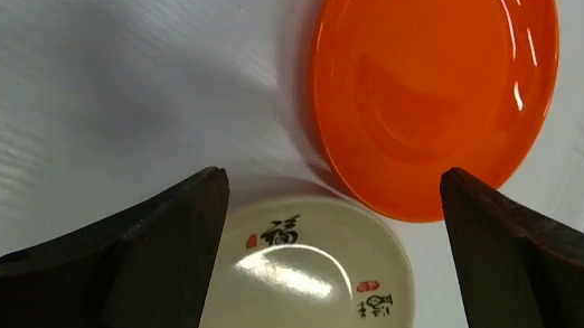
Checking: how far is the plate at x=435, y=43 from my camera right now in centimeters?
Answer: around 21.2 cm
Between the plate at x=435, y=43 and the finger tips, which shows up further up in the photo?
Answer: the plate at x=435, y=43
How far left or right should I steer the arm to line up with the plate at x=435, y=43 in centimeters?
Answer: right: 4.7 cm
